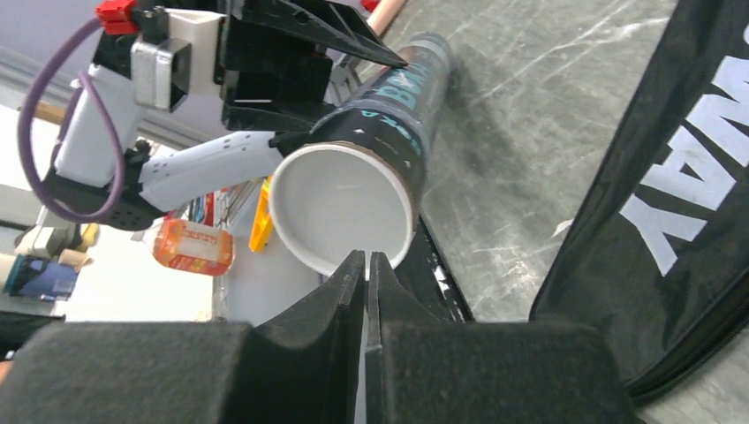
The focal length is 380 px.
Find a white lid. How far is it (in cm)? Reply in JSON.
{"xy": [339, 202], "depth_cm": 16.5}
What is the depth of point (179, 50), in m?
0.247
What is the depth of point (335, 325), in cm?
7.8
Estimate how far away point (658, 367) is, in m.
0.233
